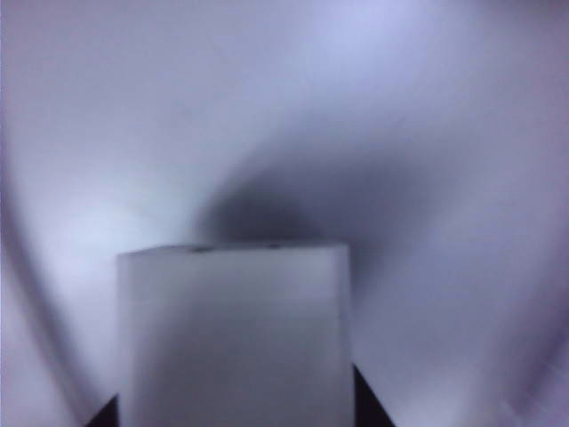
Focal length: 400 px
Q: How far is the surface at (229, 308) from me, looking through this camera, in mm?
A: 71 mm.
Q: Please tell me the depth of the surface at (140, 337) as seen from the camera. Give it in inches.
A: 2.8 in.
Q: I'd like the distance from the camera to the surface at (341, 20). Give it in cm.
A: 10.3 cm.
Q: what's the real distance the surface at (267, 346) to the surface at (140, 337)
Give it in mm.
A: 22 mm.
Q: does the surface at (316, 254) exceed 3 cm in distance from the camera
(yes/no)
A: Yes.
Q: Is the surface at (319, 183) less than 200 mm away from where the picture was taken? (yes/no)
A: Yes.
